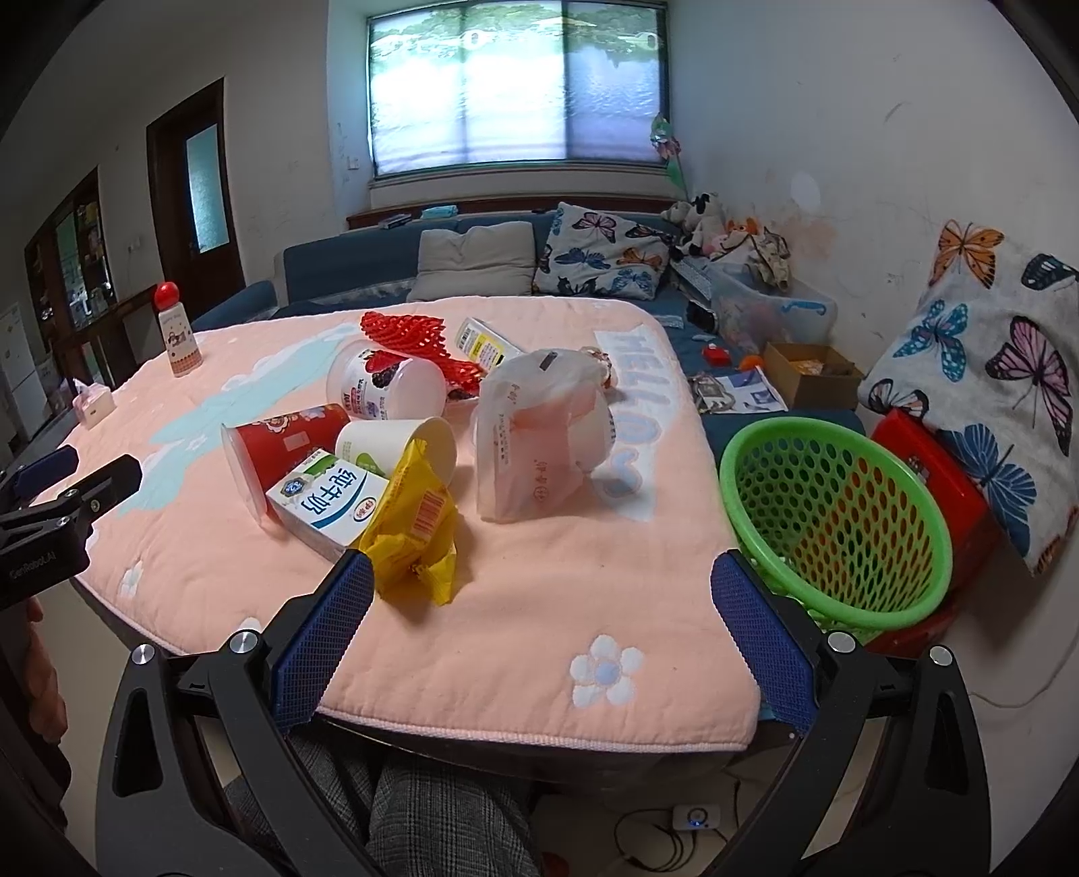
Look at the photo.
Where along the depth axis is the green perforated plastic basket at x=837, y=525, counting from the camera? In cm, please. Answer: ~42.2 centimetres.
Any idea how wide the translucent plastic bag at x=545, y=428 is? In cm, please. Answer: ~10.0 centimetres.
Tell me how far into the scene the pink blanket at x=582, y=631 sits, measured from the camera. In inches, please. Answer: ~9.1 inches.
